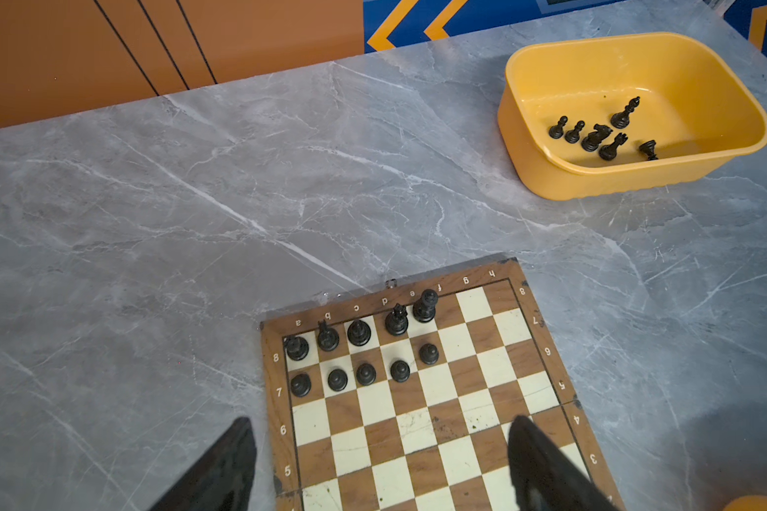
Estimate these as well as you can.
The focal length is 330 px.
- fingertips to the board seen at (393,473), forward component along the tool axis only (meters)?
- 0.086 meters.
